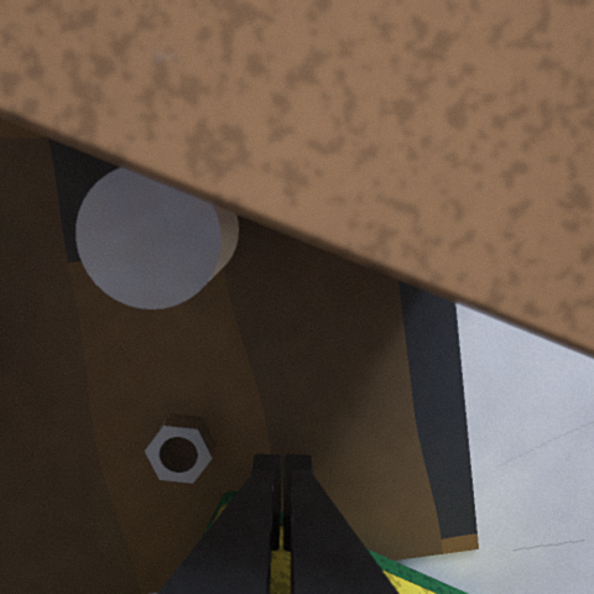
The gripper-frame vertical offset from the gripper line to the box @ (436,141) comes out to 7.8 cm up.
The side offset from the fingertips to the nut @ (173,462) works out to 3.1 cm left.
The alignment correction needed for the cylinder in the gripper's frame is 2.6 cm left and 6.5 cm up.
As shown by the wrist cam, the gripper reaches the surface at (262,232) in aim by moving up.
